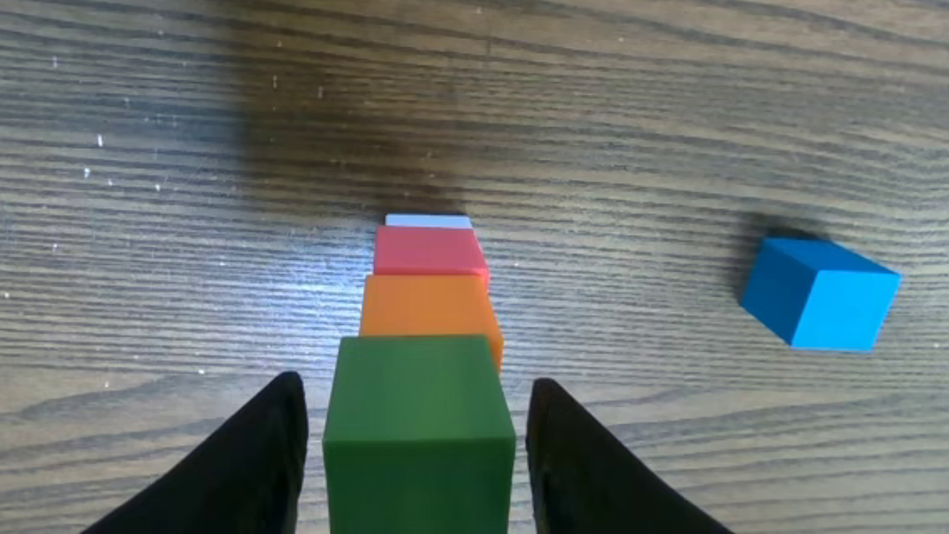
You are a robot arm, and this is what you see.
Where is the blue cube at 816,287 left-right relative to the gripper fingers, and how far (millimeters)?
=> 114 mm right.
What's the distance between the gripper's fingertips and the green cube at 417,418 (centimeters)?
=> 2.5 cm.
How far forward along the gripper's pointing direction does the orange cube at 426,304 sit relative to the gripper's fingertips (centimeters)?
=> 1.3 cm.
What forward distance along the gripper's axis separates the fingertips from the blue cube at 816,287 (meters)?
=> 0.059 m.
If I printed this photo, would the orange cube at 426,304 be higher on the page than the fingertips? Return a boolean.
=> True.
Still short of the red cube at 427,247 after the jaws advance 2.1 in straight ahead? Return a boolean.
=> False
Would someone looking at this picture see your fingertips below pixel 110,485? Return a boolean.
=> False.
